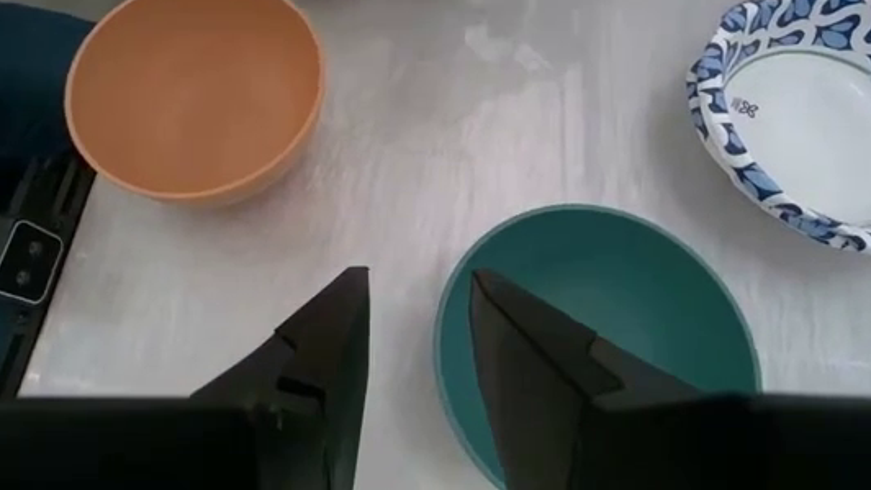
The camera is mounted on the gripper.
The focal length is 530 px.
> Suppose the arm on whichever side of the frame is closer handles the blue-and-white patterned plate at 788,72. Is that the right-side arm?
yes
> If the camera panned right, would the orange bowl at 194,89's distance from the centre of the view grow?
yes
